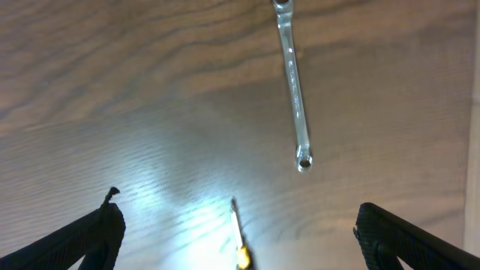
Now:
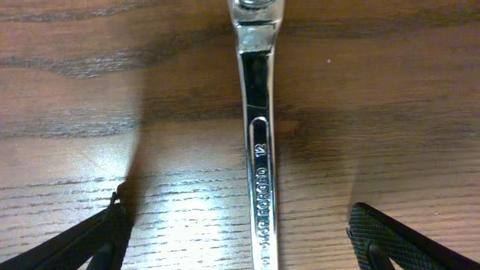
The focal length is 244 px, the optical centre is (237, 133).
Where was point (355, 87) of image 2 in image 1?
[325, 34]
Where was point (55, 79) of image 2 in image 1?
[209, 47]
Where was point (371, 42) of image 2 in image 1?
[327, 16]
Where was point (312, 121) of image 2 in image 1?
[309, 51]
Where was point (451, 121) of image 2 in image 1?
[367, 44]
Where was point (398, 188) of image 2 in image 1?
[352, 77]
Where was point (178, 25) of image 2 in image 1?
[254, 20]
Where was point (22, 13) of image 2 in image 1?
[199, 24]
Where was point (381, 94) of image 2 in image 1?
[335, 36]
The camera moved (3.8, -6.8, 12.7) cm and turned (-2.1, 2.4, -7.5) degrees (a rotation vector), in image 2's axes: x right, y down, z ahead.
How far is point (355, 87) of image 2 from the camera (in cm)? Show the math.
Match in image 1: (325, 34)
Lens distortion: small
Without the rotation = (325, 34) rotated by (2.1, -2.4, 7.5) degrees = (327, 37)
Disparity in y = 37 - 87 = -50 px
Pixels from centre = 37 - 133 = -96 px
Depth = (focal length × move down - pixels from centre × move ahead) / disparity = (244 × (-6.8) - (-96) × 12.7) / (-50) = (-1659.2 - (-1219.2)) / (-50) = -440 / (-50) = 8.8 cm
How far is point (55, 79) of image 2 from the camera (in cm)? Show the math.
Match in image 1: (209, 47)
Lens distortion: small
Without the rotation = (209, 47) rotated by (2.1, -2.4, 7.5) degrees = (210, 33)
Disparity in x = 210 - 55 = 155 px
Pixels from centre = 210 - 237 = -27 px
Depth = (focal length × move right - pixels from centre × move ahead) / disparity = (244 × 3.8 - (-27) × 12.7) / 155 = (927.2 - (-342.9)) / 155 = 1270.1 / 155 = 8.2 cm
